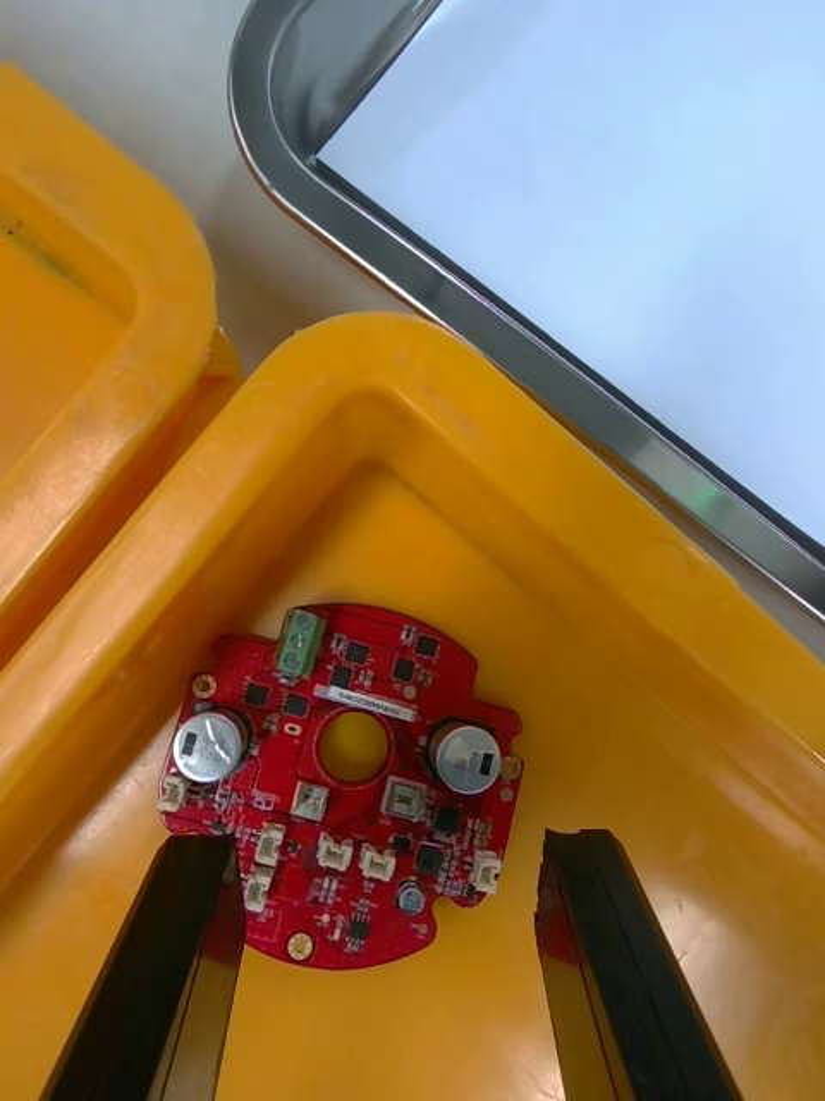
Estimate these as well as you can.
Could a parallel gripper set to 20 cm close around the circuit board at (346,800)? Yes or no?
yes
